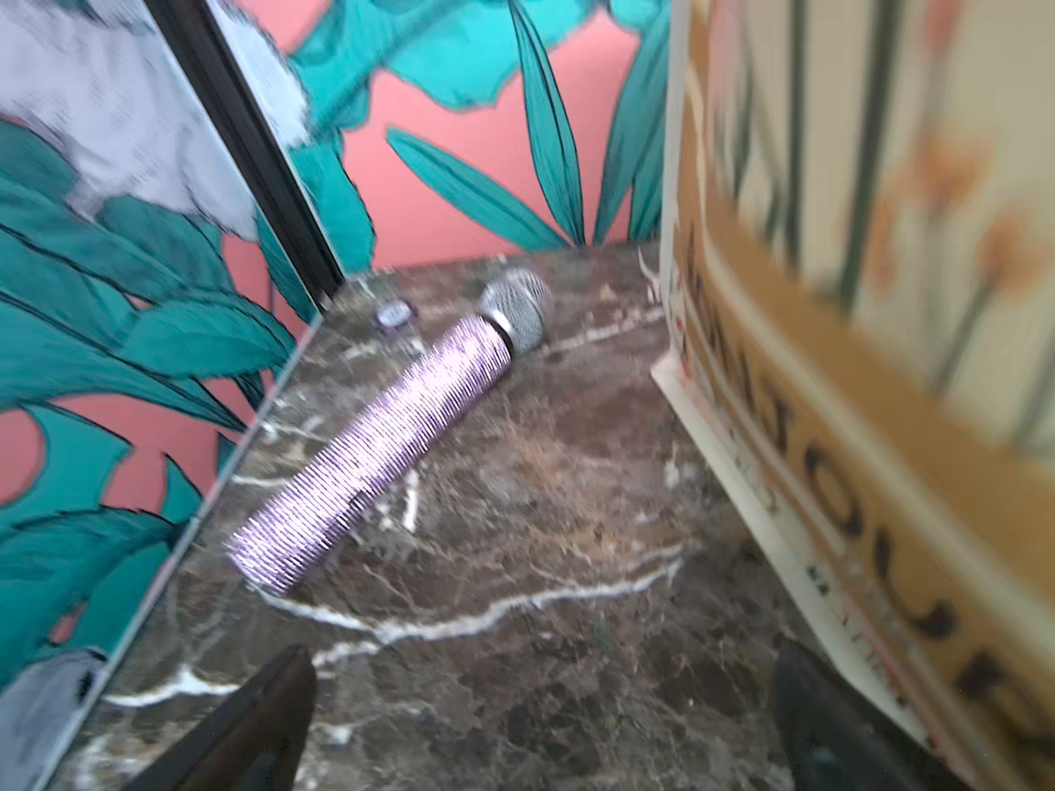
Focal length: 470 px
gripper opening for the glittery purple microphone: 4.1 cm
longest side of the glittery purple microphone: 23.2 cm
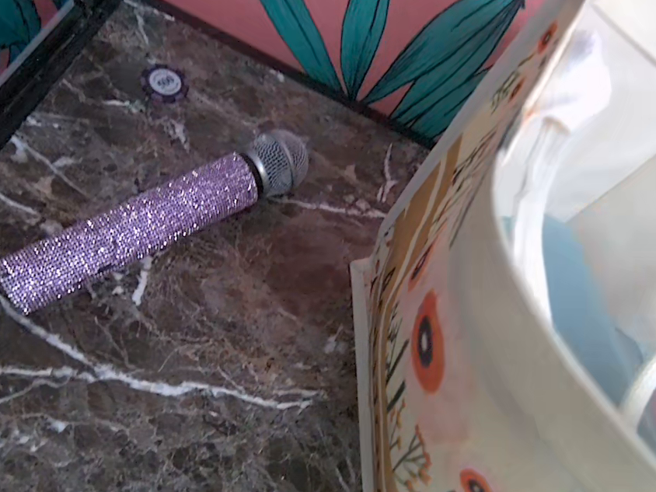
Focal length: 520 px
longest side of the purple glitter microphone: 23.5 cm
